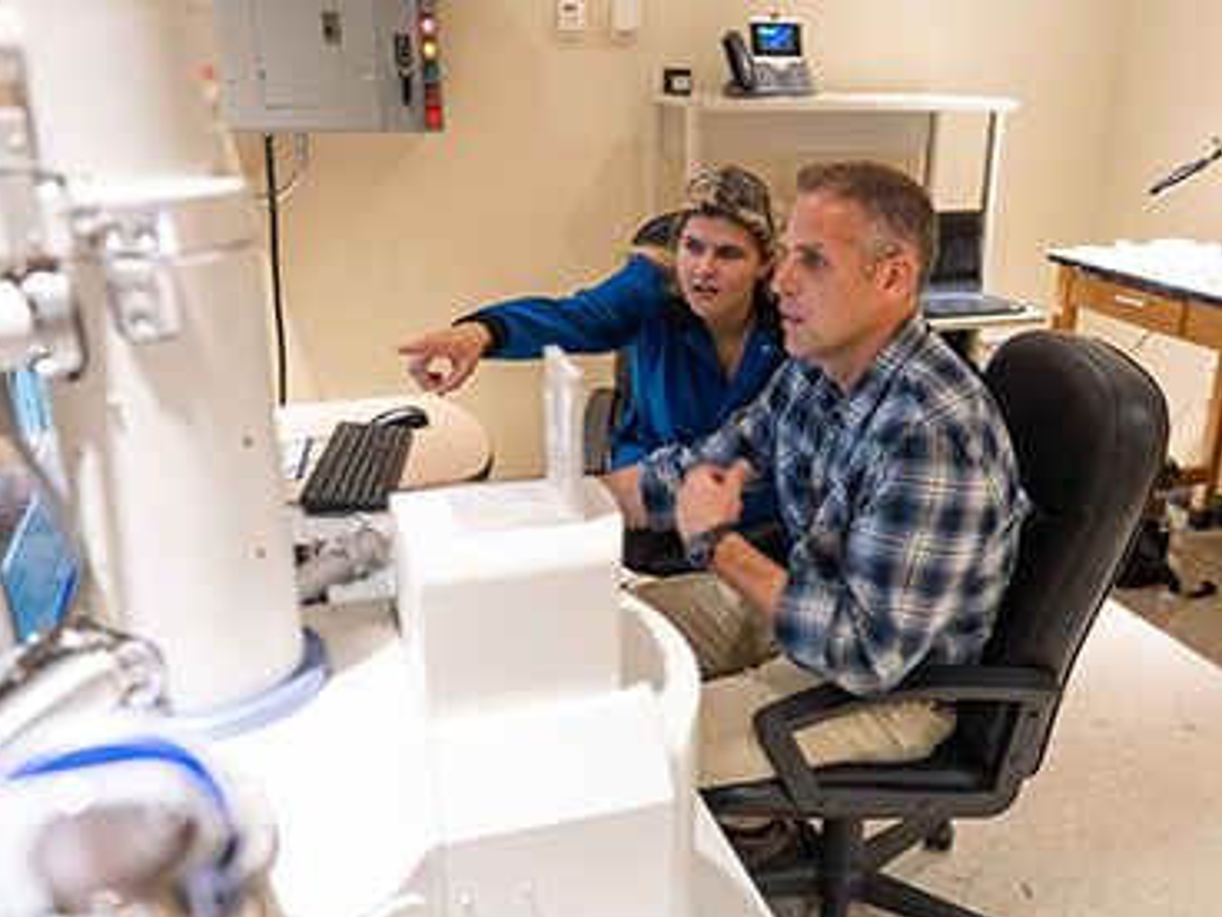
Question: How far into the scene is the black office chair near (1017, 672), counting from the camera? In m, please. A rough figure will do. Tell me briefly.
Answer: About 2.5 m.

